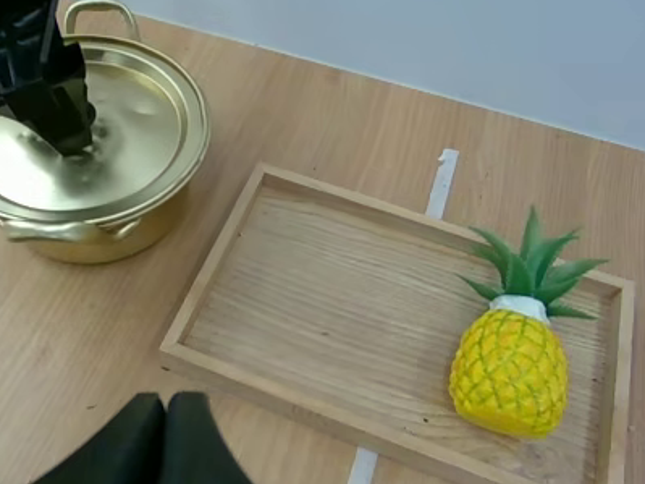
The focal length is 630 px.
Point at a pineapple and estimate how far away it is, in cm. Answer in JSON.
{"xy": [506, 386], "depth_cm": 32.1}
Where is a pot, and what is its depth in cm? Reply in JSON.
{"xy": [97, 204], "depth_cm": 36.7}
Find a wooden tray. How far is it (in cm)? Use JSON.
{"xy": [327, 309], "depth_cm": 40.5}
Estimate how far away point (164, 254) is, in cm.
43.8
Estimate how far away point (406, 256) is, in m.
0.428
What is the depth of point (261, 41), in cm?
55.8
